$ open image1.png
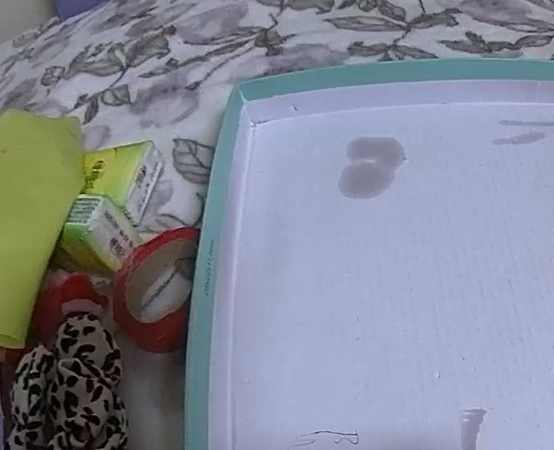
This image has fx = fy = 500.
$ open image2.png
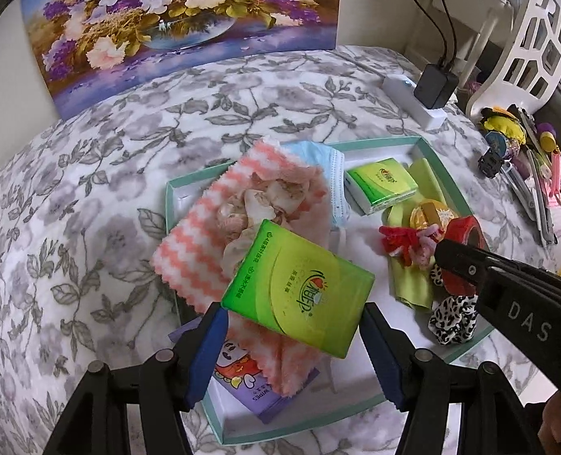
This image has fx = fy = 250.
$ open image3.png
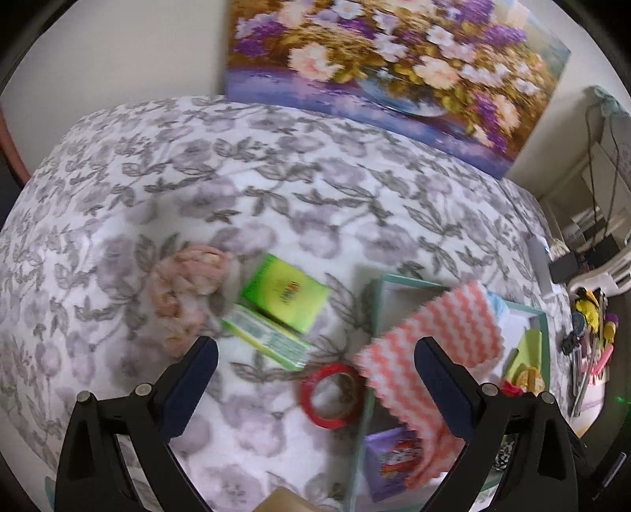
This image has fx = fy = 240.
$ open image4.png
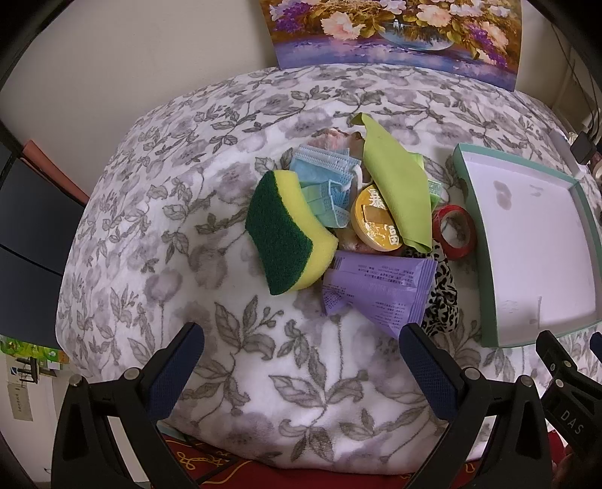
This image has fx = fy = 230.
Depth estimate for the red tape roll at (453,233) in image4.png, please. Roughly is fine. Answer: Around 8 inches.
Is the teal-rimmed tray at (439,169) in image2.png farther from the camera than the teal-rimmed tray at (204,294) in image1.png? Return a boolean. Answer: True
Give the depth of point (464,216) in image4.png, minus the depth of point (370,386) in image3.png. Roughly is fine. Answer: 1 inch.
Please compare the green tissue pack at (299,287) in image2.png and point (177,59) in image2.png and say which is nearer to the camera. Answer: The green tissue pack at (299,287) in image2.png.
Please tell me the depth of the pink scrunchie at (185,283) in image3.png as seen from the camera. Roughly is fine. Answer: Around 7 inches.
